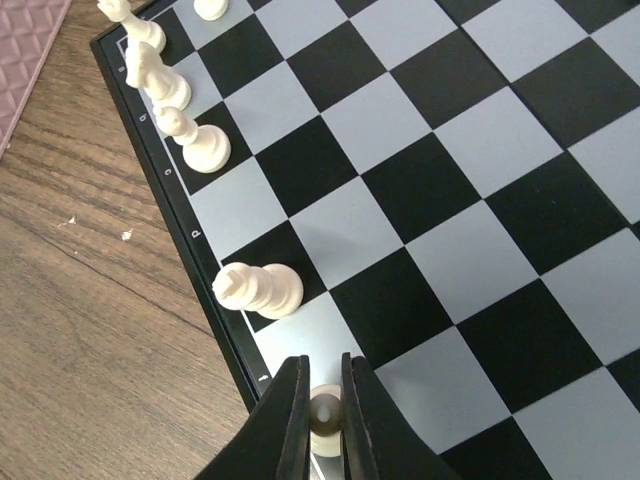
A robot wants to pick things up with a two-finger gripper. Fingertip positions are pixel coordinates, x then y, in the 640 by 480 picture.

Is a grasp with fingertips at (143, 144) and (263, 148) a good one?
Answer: Yes

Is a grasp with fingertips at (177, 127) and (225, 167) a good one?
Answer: Yes

